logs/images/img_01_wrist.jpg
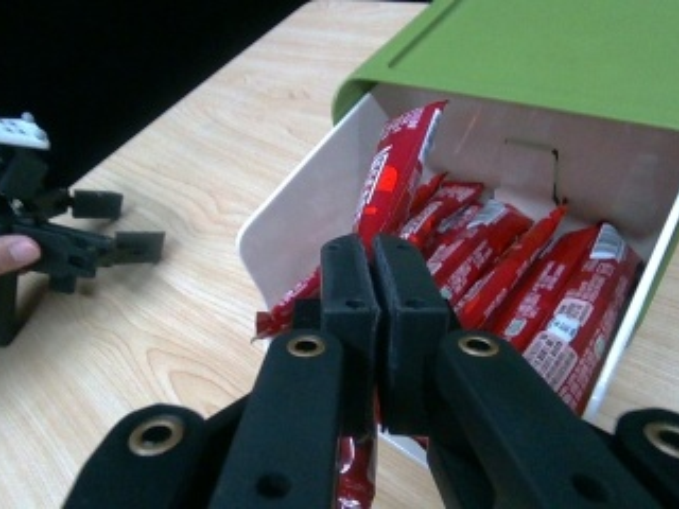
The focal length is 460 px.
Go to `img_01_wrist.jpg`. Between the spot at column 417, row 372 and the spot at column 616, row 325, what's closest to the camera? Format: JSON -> {"answer": "spot at column 417, row 372"}
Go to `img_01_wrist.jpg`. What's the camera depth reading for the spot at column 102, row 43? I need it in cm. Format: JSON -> {"answer_cm": 67}
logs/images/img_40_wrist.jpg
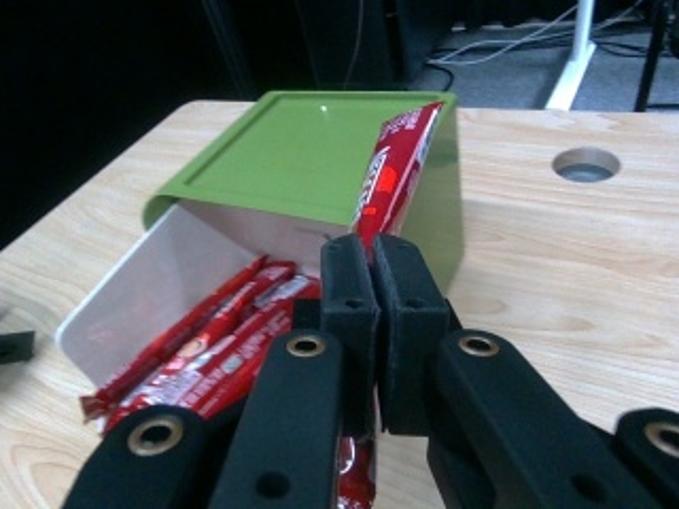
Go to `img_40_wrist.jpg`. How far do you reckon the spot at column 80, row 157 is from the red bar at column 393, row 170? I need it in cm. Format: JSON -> {"answer_cm": 107}
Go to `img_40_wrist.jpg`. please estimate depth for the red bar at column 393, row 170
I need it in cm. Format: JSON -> {"answer_cm": 15}
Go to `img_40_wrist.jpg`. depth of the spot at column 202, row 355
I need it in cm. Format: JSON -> {"answer_cm": 23}
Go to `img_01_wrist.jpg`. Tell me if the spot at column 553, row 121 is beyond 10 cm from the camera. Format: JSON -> {"answer": true}
